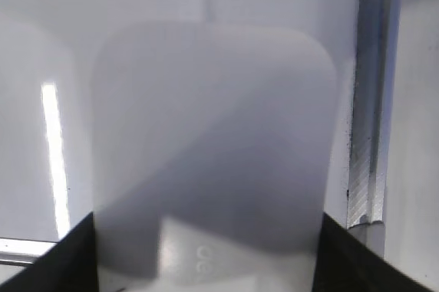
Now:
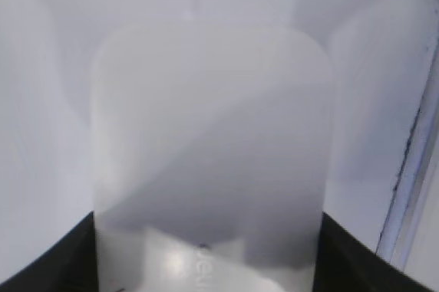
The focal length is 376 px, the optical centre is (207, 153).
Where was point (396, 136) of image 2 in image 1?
out of view
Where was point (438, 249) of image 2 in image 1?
out of view
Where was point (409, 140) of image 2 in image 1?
out of view
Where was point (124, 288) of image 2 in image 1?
moved
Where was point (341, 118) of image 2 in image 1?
out of view
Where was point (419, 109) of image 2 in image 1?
out of view
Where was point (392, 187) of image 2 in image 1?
out of view
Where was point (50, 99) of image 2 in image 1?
out of view
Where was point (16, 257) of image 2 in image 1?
out of view
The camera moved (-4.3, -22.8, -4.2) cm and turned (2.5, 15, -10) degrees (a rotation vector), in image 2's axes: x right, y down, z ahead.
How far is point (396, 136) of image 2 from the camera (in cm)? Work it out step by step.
In image 1: out of view, so can't triangulate
Depth ≈ 21.9 cm
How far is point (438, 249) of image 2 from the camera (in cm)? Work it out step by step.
In image 1: out of view, so can't triangulate
Depth ≈ 23.4 cm
